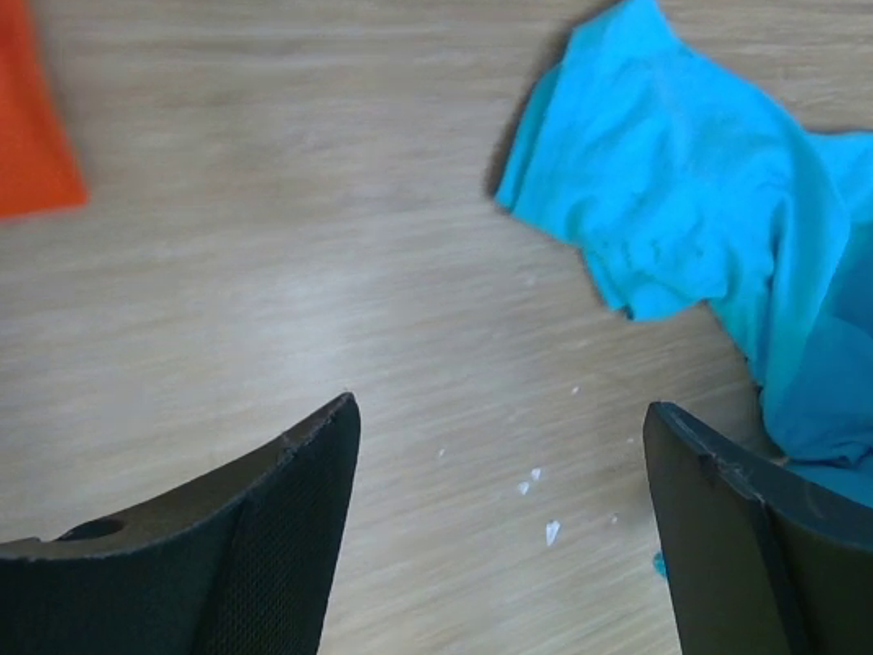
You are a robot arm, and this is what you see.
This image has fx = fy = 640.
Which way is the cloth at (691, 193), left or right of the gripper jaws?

right

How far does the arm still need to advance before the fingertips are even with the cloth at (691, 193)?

16.4 cm

